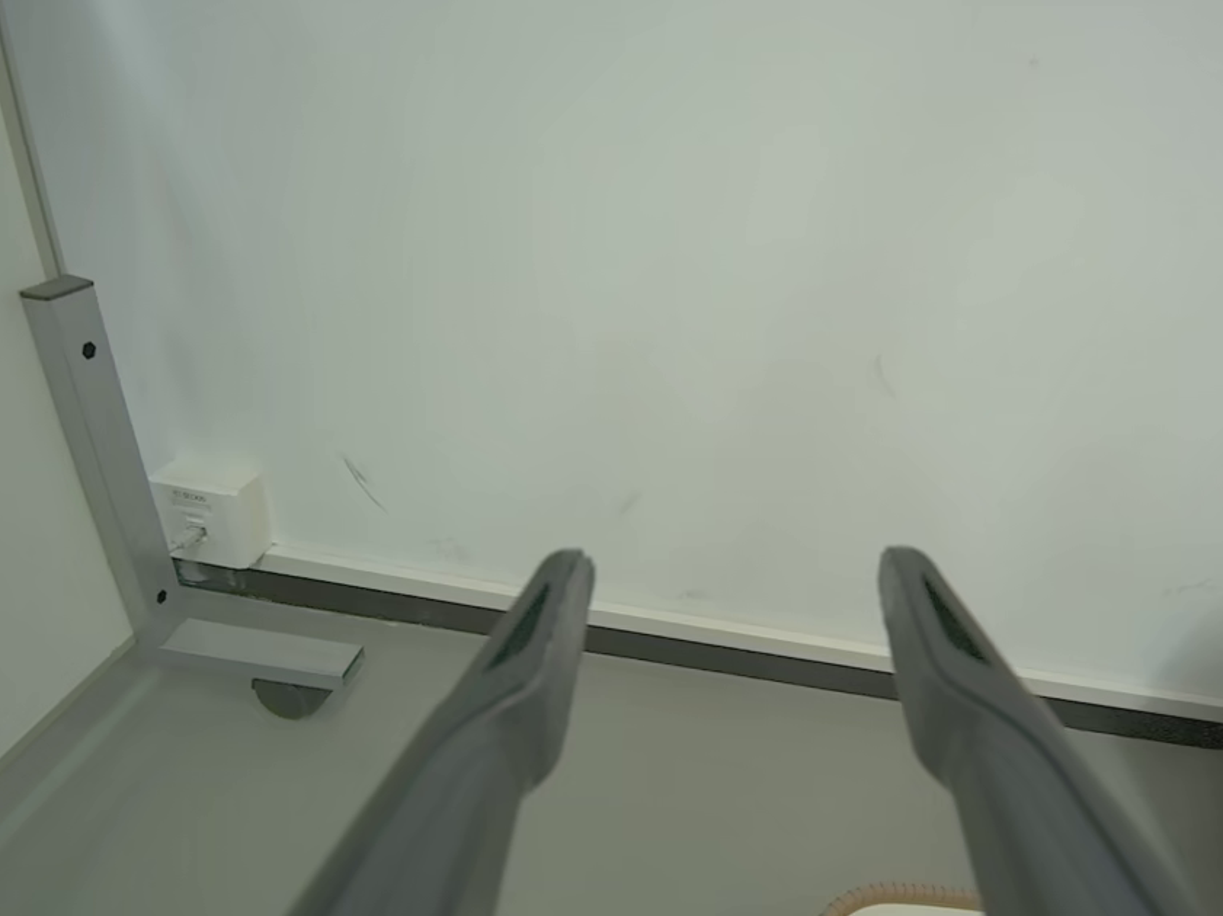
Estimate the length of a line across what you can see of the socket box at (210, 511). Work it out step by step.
True size ~ 10.0 cm
Opposite edges: (210, 464), (210, 564)
Size in the image = 564 - 464 = 100 px
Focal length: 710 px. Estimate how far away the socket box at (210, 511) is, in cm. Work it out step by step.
Depth = focal length * true size / size in the image = 710 * 10.0 / 100 = 71.0 cm
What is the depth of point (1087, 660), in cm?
75.5
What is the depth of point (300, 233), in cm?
57.4
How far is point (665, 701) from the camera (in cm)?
73.9
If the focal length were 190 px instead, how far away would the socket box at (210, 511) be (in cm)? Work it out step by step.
Depth = focal length * true size / size in the image = 190 * 10.0 / 100 = 19.0 cm
